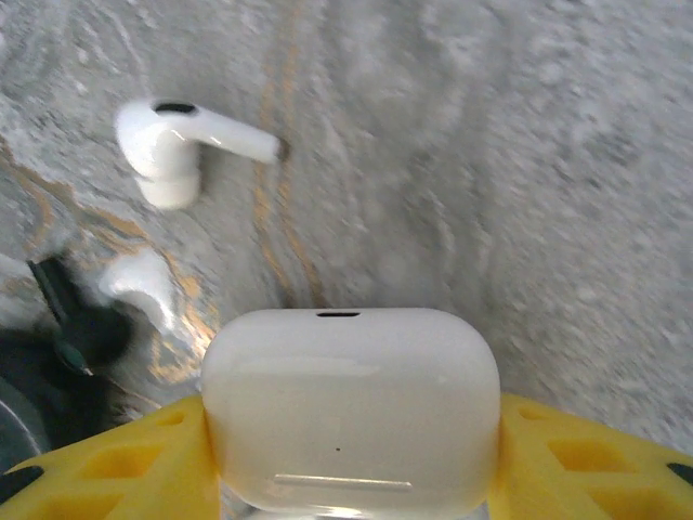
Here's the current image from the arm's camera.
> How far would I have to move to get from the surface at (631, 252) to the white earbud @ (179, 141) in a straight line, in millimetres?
about 95 mm
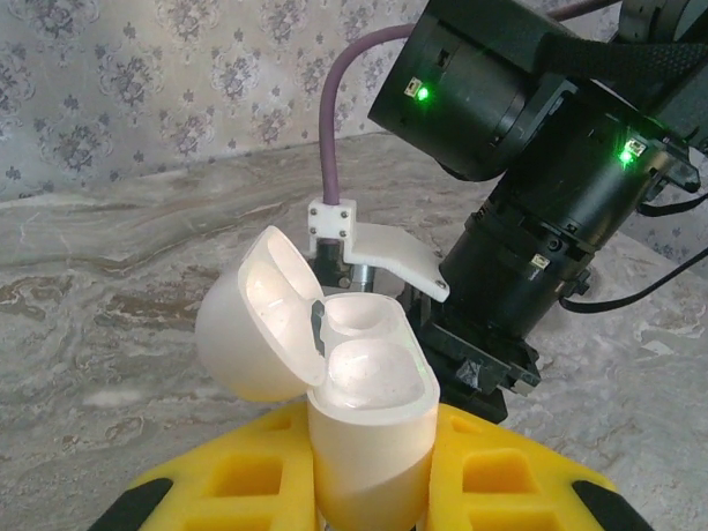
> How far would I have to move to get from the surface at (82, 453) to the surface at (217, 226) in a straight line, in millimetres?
about 247 mm
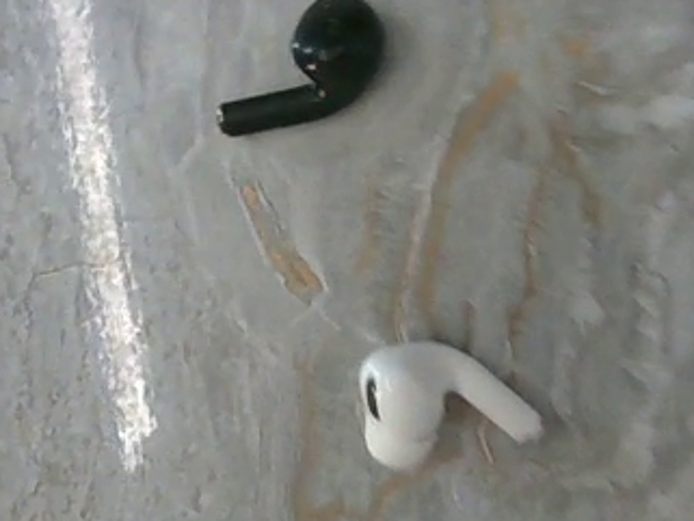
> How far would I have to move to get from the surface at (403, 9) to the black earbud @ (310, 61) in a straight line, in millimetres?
about 19 mm
